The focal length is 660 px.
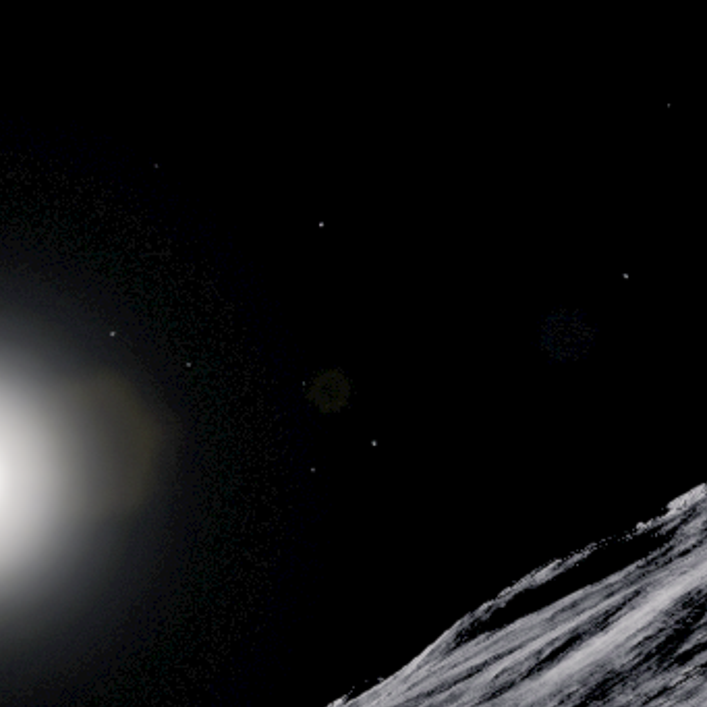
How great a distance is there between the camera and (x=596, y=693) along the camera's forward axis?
2782 centimetres

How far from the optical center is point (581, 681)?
102 ft

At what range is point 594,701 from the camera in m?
26.7

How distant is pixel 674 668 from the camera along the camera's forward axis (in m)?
24.9

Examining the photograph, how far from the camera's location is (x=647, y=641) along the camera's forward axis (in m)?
31.5

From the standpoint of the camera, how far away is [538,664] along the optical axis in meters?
49.1

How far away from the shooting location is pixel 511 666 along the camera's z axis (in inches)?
2141

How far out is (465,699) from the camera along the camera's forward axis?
50349 mm
